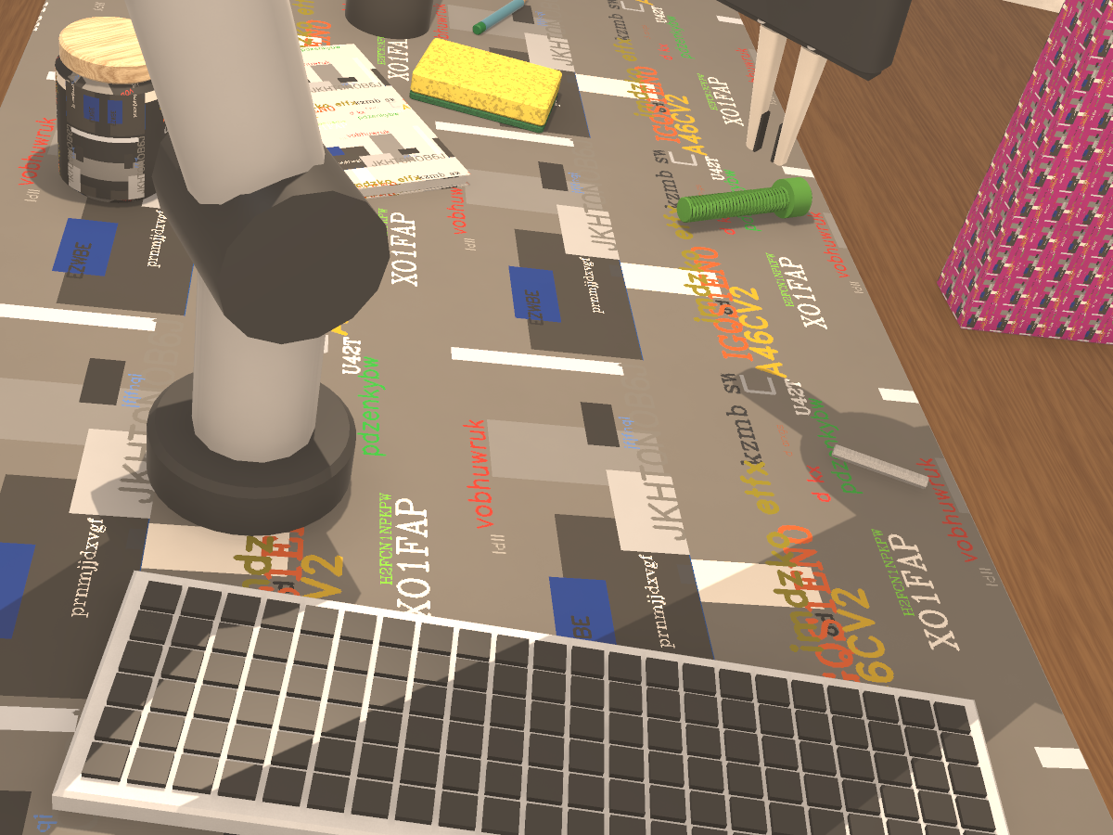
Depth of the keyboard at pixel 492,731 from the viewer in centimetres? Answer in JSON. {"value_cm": 63.4}
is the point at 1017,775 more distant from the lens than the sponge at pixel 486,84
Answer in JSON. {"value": false}
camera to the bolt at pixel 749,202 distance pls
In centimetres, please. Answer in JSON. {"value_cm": 105.7}
